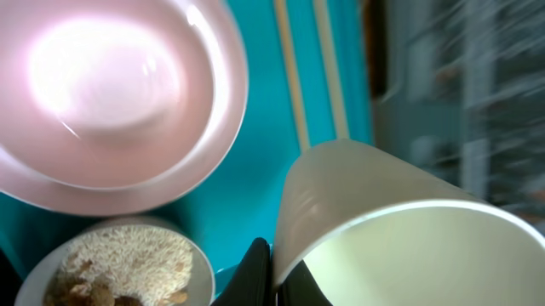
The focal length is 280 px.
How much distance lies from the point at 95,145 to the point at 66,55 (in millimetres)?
61

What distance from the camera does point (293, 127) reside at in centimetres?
25.5

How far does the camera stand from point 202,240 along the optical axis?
248mm

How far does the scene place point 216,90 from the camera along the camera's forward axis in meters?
0.21

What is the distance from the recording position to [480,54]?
20.5cm

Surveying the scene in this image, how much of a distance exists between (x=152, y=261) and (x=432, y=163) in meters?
0.26

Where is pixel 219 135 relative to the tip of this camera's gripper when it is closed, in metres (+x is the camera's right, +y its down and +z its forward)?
(-0.041, -0.048, 0.118)

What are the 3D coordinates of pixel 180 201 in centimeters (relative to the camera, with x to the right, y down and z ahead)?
(-7.8, 3.9, 23.0)

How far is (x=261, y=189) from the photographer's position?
0.850 ft

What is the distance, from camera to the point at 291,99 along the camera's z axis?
24.7cm

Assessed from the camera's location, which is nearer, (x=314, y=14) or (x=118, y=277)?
(x=118, y=277)

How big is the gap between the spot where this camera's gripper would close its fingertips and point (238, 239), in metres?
0.18

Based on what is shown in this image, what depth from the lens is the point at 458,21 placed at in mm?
199

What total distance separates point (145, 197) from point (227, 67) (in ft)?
0.37

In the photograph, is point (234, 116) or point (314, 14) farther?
point (314, 14)

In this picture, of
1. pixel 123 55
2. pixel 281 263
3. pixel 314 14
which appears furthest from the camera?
pixel 314 14

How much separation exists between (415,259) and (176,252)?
0.604ft

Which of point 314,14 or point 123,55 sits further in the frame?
point 314,14

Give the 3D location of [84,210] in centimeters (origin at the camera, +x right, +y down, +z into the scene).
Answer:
(-12.9, 3.9, 18.8)

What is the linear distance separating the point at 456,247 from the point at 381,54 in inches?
8.24

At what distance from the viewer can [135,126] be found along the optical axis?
0.664 ft

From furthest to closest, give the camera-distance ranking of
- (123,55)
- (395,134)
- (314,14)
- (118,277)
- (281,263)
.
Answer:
(395,134)
(314,14)
(118,277)
(123,55)
(281,263)

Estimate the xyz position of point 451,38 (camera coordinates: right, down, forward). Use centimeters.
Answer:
(13.5, -8.7, 20.7)

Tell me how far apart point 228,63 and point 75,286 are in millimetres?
195

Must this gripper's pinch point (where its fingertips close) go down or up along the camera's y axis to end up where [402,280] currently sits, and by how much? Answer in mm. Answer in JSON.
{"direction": "down", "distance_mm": 20}

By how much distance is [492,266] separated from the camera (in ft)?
0.30

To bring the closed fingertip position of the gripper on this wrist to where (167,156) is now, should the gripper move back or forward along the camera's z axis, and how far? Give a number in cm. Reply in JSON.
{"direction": "forward", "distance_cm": 11.2}
